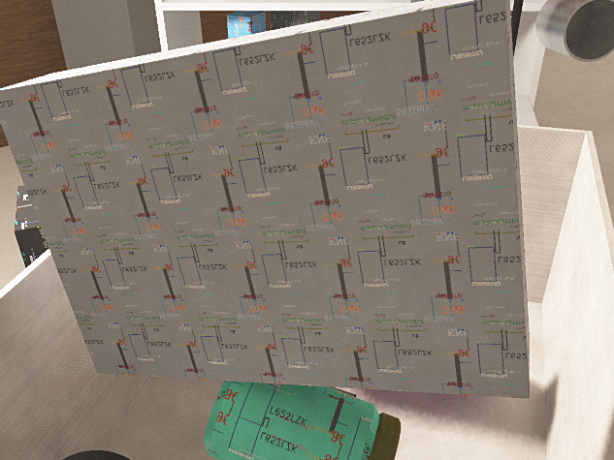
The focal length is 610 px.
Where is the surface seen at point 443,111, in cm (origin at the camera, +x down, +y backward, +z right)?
(-5.3, -27.7, 6.1)

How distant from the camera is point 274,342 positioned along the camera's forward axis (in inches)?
14.36

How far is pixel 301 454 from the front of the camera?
1.233 ft

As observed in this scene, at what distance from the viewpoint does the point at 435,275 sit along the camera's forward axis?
313 mm

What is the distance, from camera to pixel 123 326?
400 millimetres

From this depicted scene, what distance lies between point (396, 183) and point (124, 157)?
155 millimetres

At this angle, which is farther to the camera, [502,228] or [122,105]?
[122,105]

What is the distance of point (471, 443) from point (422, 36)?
419mm

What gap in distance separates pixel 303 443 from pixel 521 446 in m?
0.275

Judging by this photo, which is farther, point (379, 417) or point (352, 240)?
point (379, 417)

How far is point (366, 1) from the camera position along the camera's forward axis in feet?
4.478

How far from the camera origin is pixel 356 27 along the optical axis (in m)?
0.273

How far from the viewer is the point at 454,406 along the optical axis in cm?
59.8

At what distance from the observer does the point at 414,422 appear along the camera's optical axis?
58.1 cm

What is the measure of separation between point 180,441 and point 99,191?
11.87 inches

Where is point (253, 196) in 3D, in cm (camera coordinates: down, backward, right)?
(-1.8, -32.6, -2.9)
